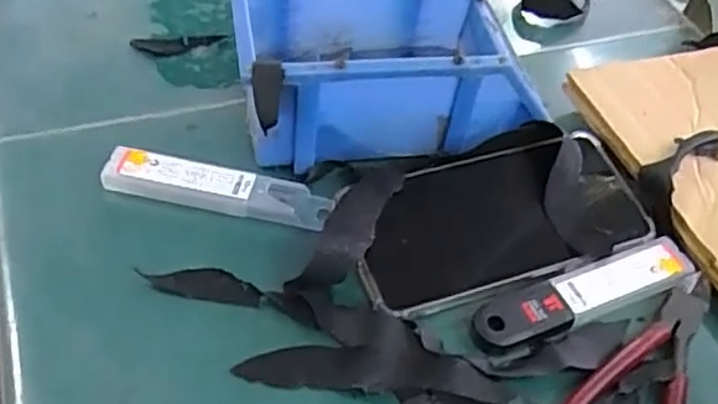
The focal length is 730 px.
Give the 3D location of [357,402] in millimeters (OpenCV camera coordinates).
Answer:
(-1, 91, 334)

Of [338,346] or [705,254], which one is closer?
[338,346]

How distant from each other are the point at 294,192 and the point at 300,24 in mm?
131

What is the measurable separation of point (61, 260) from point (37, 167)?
0.07 meters

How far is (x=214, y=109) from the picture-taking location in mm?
454

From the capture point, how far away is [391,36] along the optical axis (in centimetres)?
49.7

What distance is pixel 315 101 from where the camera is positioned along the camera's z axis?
0.39 meters

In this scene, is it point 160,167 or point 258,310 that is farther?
point 160,167

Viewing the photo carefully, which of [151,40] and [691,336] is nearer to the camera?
[691,336]

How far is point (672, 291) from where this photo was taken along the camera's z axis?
38.3cm

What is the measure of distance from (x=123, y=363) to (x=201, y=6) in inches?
11.47

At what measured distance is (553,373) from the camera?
345mm

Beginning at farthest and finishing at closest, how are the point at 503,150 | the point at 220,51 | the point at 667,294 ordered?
the point at 220,51, the point at 503,150, the point at 667,294

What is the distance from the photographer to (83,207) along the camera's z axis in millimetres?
399

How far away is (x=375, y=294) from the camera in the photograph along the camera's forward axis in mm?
360

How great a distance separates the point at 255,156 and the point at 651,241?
0.23 meters

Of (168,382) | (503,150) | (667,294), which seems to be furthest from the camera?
(503,150)

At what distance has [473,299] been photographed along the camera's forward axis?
367 millimetres

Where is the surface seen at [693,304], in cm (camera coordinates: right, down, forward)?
(17.4, 5.3, 38.0)

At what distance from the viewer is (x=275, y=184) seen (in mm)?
406

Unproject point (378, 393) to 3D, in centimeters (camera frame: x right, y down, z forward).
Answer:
(0.9, 8.7, 33.5)

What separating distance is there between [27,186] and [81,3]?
0.580ft

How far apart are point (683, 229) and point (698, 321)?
54 millimetres
